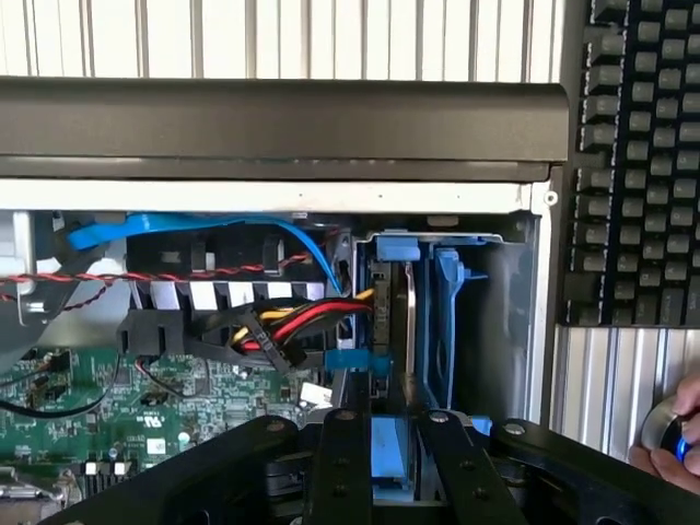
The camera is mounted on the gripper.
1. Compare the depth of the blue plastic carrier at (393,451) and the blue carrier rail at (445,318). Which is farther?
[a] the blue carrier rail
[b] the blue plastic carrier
[a]
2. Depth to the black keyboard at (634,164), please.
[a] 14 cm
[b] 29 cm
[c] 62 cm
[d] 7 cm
[b]
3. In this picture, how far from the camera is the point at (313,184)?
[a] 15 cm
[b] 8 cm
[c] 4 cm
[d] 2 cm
[a]
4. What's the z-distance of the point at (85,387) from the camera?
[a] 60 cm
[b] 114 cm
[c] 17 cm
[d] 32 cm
[d]
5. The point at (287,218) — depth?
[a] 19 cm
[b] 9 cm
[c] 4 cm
[a]
